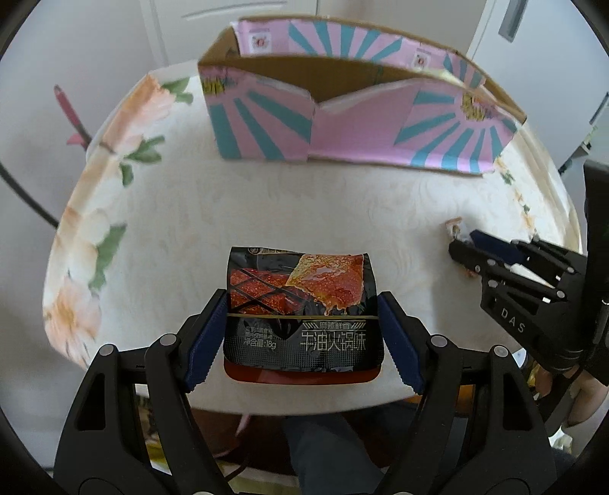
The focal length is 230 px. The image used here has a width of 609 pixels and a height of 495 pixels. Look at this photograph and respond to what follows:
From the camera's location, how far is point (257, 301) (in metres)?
0.10

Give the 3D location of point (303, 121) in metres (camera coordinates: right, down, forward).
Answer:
(-0.001, -0.086, 0.169)

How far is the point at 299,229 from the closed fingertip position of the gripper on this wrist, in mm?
60

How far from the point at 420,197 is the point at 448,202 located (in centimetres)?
3.4

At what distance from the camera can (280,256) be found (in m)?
0.12

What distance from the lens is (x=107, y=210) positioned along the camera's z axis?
6.92 inches

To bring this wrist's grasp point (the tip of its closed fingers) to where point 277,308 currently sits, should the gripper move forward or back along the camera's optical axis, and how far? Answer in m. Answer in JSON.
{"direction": "back", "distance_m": 0.027}

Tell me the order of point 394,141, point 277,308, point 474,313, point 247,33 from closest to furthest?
point 277,308, point 474,313, point 394,141, point 247,33

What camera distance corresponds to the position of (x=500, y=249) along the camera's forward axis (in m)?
0.14

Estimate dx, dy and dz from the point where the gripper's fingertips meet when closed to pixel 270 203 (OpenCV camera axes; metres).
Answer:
(-0.028, -0.058, 0.057)

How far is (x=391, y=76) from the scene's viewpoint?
0.426ft

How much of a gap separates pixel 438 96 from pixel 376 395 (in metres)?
0.22

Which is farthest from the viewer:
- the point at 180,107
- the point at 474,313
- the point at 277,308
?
the point at 180,107

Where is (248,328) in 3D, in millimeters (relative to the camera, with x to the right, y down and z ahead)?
(-26, 44, 100)

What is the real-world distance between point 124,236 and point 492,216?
1.220 feet

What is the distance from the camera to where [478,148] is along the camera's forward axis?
0.19 metres

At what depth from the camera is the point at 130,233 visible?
0.17 meters

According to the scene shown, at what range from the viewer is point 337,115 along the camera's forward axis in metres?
0.16

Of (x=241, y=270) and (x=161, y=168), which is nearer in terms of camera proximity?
(x=241, y=270)

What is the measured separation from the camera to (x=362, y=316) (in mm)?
103

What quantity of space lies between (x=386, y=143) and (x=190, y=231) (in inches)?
7.21

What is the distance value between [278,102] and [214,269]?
0.13 m

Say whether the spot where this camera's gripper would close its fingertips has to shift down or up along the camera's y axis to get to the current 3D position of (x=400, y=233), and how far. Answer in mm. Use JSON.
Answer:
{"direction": "up", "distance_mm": 33}

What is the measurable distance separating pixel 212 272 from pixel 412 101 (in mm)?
198

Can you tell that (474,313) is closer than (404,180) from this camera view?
Yes

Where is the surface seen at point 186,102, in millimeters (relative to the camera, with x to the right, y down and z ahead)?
(-162, -177, 256)

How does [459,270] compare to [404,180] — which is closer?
[459,270]
